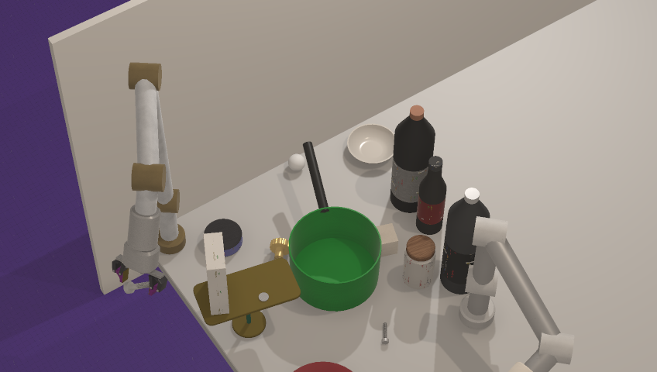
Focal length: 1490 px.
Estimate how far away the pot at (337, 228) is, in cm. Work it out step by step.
True size ≈ 18.0 cm
Opposite edges: (296, 223), (378, 233)
Size in pixels = √((378 - 296)² + (233 - 223)²) = 83 px
Distance = focal length × true size / size in pixels = 1490 × 18.0 / 83 = 323.1 cm
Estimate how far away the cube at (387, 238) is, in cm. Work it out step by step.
True size ≈ 6.7 cm
Opposite edges: (385, 225), (390, 254)
Size in pixels = √((390 - 385)² + (254 - 225)²) = 29 px
Distance = focal length × true size / size in pixels = 1490 × 6.7 / 29 = 344.2 cm
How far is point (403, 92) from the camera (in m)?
4.13
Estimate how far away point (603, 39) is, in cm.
369.7
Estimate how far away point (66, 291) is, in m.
3.97
